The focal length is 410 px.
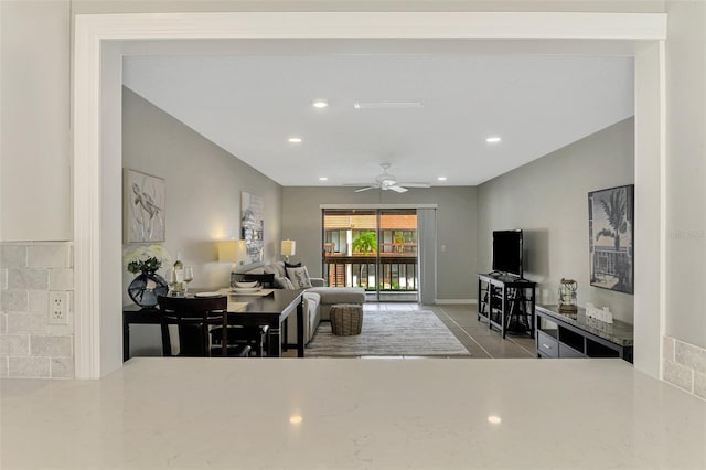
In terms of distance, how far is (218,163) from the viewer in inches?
188

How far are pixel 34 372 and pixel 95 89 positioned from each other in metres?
0.87

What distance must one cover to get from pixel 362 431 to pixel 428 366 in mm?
525

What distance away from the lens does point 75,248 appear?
3.96ft

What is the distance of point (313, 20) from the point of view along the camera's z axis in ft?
3.89

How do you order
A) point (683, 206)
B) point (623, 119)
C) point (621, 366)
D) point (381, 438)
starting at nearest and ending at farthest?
point (381, 438), point (683, 206), point (621, 366), point (623, 119)

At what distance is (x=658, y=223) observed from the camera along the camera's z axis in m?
1.19

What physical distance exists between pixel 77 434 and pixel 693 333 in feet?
5.06

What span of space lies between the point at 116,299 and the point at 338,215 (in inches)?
295

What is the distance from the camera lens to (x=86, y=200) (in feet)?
3.93

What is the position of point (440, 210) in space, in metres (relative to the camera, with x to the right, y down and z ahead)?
(1.85, -0.52, 8.57)

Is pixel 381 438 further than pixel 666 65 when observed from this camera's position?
No

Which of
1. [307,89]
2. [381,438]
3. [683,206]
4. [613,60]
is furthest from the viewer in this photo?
[307,89]

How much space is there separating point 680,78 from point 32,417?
6.24 ft

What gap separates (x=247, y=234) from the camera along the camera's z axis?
5793 mm

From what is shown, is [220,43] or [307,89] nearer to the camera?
[220,43]

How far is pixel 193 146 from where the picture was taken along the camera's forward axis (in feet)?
13.5

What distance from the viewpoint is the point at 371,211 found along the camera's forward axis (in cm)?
872

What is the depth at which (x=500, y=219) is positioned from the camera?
7137 millimetres

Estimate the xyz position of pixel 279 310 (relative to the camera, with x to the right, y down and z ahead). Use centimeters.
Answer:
(-54, 56, 299)

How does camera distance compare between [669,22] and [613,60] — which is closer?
[669,22]

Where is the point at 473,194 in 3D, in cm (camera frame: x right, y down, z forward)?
(255, -85, 856)

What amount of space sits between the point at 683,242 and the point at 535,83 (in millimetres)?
2015
